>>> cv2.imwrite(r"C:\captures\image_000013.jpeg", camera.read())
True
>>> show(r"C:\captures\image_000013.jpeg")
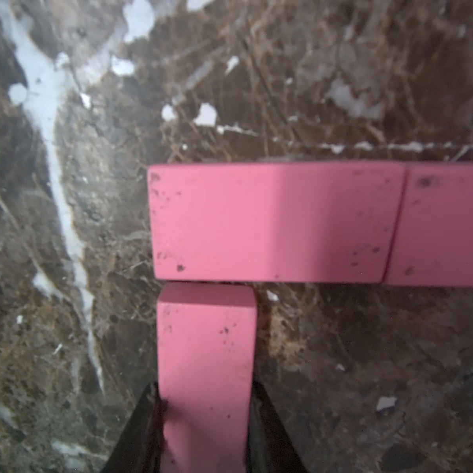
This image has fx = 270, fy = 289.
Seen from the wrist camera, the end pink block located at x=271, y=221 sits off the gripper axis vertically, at 2.5 in up.
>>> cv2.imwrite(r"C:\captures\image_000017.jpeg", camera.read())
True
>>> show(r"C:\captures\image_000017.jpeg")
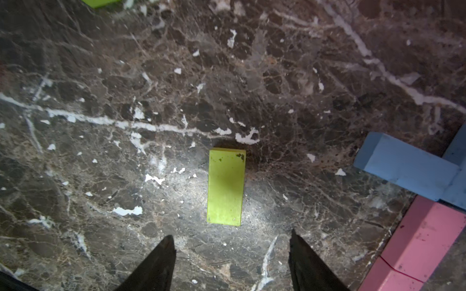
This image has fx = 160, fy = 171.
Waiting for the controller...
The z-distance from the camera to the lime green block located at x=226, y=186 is 5.3 in.
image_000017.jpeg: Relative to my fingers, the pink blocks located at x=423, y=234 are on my right.
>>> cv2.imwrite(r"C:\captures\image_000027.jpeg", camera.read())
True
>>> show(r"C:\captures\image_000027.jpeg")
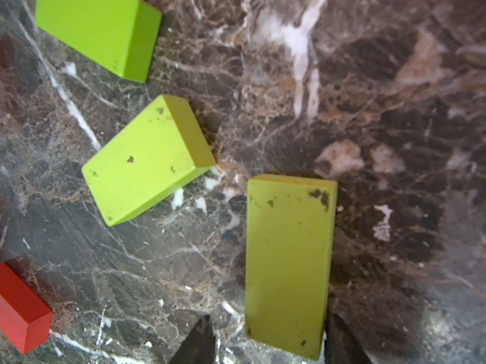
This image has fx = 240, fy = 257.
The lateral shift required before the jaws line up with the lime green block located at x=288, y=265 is 0.3 in to the right.
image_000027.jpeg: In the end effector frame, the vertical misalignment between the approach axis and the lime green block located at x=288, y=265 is 1.1 in up.
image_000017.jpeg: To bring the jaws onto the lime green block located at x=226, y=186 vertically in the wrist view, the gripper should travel 0.1 in up.
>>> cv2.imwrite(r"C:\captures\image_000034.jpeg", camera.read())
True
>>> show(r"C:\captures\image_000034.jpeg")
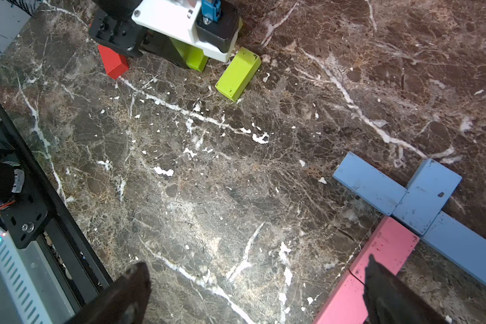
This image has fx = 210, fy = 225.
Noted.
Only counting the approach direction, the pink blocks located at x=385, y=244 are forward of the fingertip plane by 3.0 in.
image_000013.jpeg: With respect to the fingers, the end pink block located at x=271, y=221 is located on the right.
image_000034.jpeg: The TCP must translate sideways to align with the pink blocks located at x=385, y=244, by 4.6 in to the right.
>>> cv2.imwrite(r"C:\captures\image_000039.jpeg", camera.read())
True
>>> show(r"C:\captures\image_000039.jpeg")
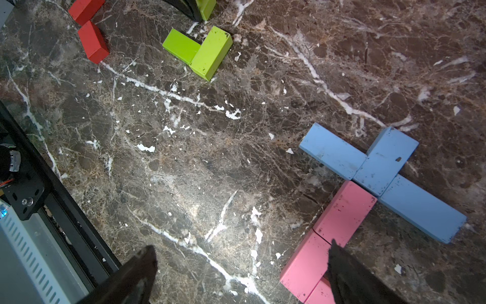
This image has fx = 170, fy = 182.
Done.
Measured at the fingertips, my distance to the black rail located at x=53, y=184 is 14.4 in.
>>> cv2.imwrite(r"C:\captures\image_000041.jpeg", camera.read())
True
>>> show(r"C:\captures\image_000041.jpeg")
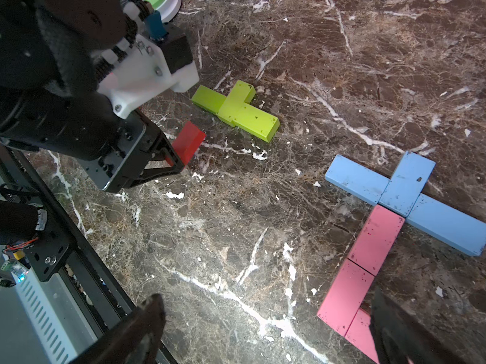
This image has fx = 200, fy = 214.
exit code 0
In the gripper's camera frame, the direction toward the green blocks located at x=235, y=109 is up.
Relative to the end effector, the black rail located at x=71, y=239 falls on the left.
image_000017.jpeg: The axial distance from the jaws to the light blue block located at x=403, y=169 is 1.6 in.
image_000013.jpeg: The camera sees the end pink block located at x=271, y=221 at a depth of 2.6 in.
